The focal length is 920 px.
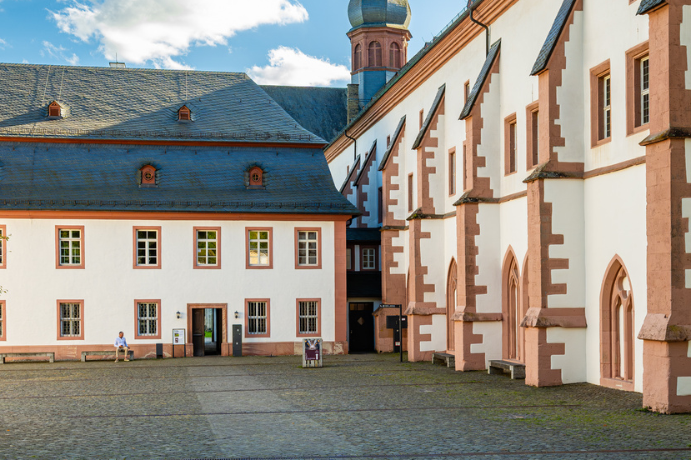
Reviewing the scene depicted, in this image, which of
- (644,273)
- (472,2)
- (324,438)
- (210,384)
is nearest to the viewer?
(324,438)

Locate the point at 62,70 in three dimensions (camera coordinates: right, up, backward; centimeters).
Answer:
(-1250, 705, -4048)

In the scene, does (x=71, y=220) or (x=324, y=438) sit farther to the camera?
(x=71, y=220)

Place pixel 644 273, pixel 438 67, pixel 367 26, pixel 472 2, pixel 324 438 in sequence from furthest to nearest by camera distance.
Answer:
pixel 367 26 > pixel 438 67 > pixel 472 2 > pixel 644 273 > pixel 324 438

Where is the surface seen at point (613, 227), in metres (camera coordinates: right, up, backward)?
(5.85, 0.07, -20.02)

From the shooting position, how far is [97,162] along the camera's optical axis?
36.6 m

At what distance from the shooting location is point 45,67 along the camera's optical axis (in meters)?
40.5

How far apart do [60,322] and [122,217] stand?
4.50 m

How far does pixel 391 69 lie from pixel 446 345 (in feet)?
99.6

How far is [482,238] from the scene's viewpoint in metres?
27.3

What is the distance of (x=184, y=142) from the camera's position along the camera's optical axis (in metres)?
37.3

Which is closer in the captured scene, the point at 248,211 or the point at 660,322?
the point at 660,322

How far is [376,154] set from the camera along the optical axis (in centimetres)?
4483

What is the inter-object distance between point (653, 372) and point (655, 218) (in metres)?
2.67

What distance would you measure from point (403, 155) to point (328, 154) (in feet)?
63.4

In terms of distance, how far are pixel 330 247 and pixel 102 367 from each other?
10108mm

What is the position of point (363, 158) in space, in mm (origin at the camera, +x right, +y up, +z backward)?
(945, 3678, -47213)

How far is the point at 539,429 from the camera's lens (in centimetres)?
1459

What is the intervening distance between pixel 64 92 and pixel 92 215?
7355 mm

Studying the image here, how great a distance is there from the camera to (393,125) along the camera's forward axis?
137 feet

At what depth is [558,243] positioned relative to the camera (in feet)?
70.1

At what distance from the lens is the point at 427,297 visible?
111 ft

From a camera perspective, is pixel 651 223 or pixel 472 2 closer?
pixel 651 223
